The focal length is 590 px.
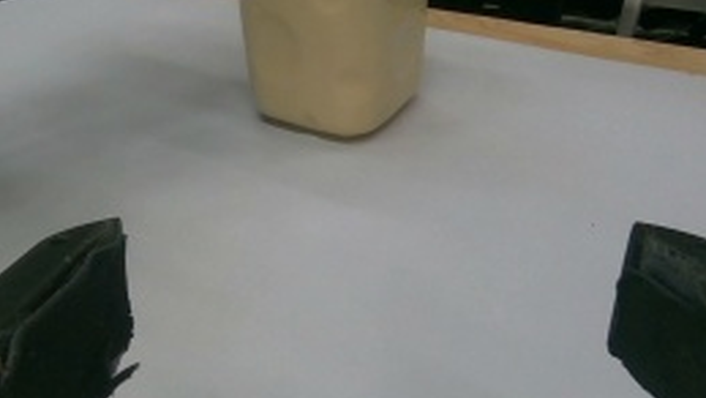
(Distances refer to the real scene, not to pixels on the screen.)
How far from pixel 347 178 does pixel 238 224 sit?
0.062m

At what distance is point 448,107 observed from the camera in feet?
1.180

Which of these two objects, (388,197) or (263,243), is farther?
(388,197)

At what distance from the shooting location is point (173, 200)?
28.9 centimetres

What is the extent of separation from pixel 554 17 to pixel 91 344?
1.772m

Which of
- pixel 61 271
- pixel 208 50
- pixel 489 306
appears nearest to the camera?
pixel 61 271

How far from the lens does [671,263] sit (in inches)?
3.22

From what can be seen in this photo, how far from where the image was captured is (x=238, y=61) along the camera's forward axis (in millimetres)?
428

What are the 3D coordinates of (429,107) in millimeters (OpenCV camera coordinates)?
(45, -54, 360)

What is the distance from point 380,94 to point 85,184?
0.162 metres

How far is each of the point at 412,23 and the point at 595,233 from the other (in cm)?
14.5

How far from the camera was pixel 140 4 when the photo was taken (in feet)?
1.798

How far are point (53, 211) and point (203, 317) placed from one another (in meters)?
0.116

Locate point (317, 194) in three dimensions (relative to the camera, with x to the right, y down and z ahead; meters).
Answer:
(-0.018, -0.002, 0.290)

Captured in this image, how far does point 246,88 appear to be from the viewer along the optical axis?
1.282 ft

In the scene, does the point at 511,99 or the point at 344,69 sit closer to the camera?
the point at 344,69

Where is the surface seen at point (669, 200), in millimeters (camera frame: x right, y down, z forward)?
(143, 1, 279)

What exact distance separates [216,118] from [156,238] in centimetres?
11.3

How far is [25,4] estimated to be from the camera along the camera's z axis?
0.565 metres

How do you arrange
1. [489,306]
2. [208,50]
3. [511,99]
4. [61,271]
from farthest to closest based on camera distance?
1. [208,50]
2. [511,99]
3. [489,306]
4. [61,271]

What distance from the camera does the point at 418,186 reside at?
0.294m

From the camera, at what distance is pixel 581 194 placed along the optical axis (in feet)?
0.933
